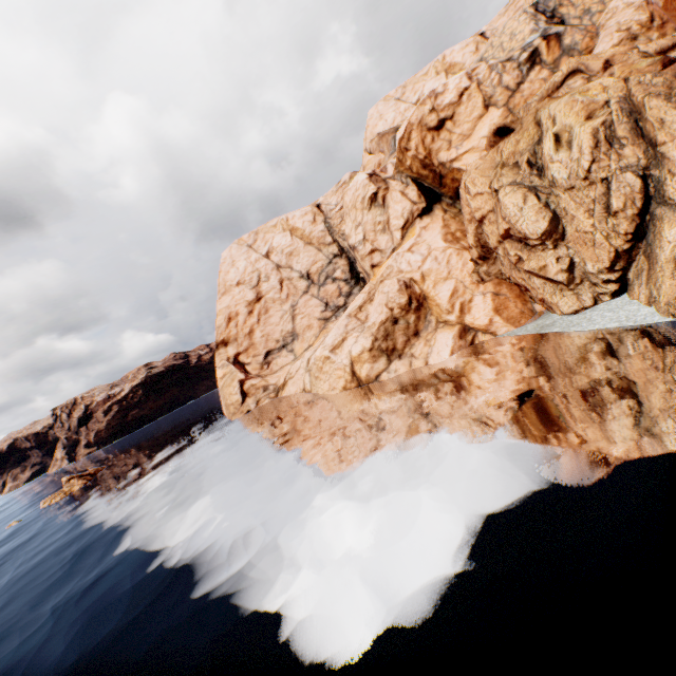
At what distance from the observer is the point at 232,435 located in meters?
38.7

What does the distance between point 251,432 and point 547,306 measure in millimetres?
30186

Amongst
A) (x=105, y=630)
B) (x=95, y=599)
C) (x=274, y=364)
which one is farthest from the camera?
(x=274, y=364)

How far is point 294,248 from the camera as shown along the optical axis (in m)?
60.3

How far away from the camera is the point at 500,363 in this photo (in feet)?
77.2

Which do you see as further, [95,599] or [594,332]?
[594,332]

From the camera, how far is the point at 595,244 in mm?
21609

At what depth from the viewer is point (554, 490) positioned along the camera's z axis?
11.5 meters

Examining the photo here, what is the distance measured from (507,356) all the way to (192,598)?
23018 mm

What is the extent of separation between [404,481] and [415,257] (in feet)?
87.0

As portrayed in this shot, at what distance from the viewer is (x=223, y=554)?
16.9 metres

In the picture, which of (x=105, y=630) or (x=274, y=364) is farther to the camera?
(x=274, y=364)

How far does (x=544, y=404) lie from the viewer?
54.2 feet

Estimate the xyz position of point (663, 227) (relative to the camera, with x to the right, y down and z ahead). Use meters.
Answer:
(18.00, -6.10, 18.67)

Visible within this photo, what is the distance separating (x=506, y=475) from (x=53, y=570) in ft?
106

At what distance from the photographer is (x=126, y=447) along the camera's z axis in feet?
231

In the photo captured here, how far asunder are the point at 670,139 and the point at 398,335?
2186 centimetres

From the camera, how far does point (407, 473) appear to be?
1619 centimetres

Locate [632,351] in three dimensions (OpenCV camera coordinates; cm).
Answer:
(1515, 68, 1741)

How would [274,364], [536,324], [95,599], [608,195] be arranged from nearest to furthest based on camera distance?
[95,599]
[608,195]
[536,324]
[274,364]

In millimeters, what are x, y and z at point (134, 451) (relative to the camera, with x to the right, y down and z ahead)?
(-36188, 20209, 60156)

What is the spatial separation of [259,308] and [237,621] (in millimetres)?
50843

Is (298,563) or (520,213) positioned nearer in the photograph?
(298,563)
